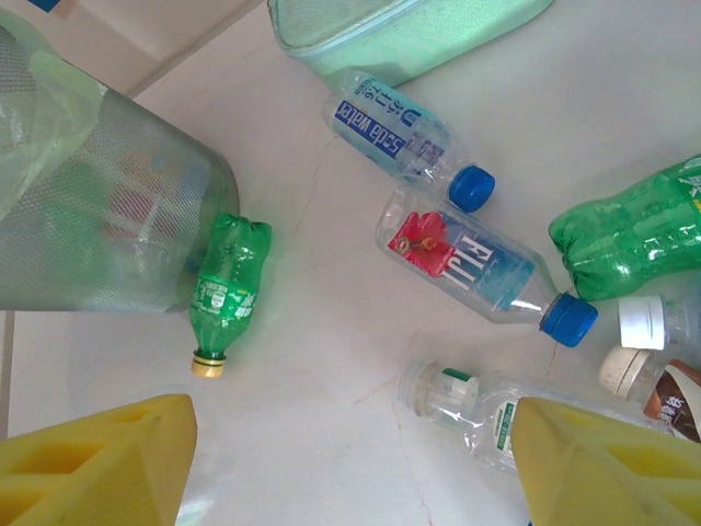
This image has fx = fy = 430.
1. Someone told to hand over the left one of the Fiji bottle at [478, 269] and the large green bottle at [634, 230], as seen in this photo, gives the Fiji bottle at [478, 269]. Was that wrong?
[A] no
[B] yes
A
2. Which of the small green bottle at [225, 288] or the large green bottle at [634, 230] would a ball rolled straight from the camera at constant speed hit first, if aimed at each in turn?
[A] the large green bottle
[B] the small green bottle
A
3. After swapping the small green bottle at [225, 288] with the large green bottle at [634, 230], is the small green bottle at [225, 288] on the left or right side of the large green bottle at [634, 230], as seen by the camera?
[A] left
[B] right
B
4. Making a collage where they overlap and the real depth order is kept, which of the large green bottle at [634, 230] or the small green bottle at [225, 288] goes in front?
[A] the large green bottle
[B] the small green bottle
A
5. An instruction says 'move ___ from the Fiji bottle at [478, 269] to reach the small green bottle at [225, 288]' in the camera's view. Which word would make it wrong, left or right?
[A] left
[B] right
B
